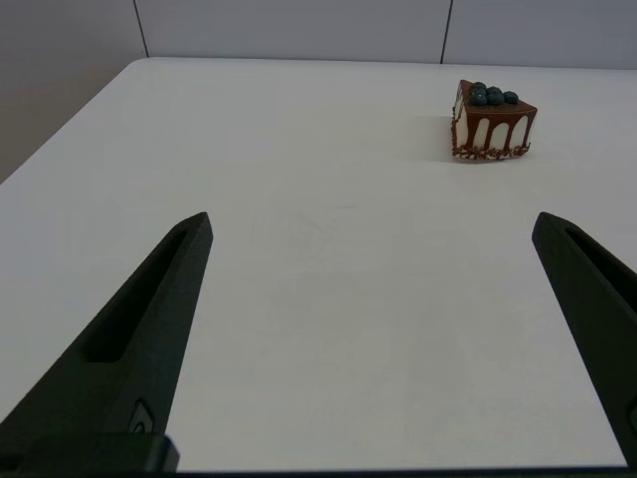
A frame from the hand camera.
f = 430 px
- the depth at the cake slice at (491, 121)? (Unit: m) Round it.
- 0.36 meters.
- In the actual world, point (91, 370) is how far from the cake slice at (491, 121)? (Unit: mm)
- 360 millimeters.
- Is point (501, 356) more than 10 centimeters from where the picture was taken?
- Yes.
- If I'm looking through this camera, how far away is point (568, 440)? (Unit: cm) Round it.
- 19 centimeters.
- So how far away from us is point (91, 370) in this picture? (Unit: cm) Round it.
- 7 centimeters.
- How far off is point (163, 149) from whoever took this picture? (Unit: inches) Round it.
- 16 inches.
